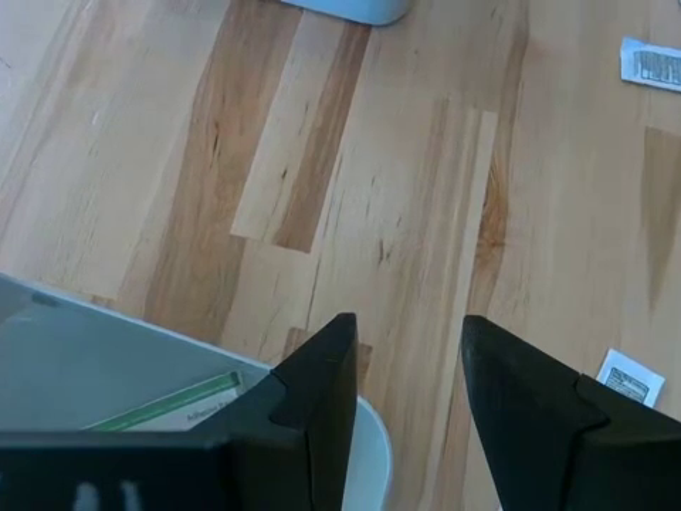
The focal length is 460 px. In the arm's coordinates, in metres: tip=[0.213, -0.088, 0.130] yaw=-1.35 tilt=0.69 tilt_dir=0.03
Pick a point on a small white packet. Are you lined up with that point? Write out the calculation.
Small white packet: at (657, 66)
Where the gripper would land if lowered vertically: (355, 381)
Error right in the image ~ 0.194 m
Error up in the image ~ 0.202 m
Image right, in the arm's axes = (cos(yaw), sin(yaw)) = (cos(-1.35), sin(-1.35)) = (0.219, -0.976)
Image up, in the arm's axes = (-sin(yaw), cos(yaw)) = (0.976, 0.219)
Move = error right * image right + error up * image up = 0.194 * (0.219, -0.976) + 0.202 * (0.976, 0.219) = (0.240, -0.145) m
Goal = tip + move = (0.213, -0.088) + (0.240, -0.145) = (0.453, -0.233) m
Length of the move = sqrt(0.240**2 + (-0.145)**2) = 0.280 m
Lined up (within 0.02 m)? 0.280 >= 0.02, so no
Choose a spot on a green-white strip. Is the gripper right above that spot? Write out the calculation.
Green-white strip: at (224, 382)
Where the gripper would land if lowered vertically: (355, 381)
Error right in the image ~ -0.064 m
Error up in the image ~ -0.001 m
Image right, in the arm's axes = (cos(yaw), sin(yaw)) = (cos(-1.35), sin(-1.35)) = (0.219, -0.976)
Image up, in the arm's axes = (-sin(yaw), cos(yaw)) = (0.976, 0.219)
Move = error right * image right + error up * image up = -0.064 * (0.219, -0.976) + (-0.001) * (0.976, 0.219) = (-0.015, 0.062) m
Goal = tip + move = (0.213, -0.088) + (-0.015, 0.062) = (0.198, -0.026) m
Length of the move = sqrt((-0.015)**2 + 0.062**2) = 0.064 m
Lined up (within 0.02 m)? 0.064 >= 0.02, so no
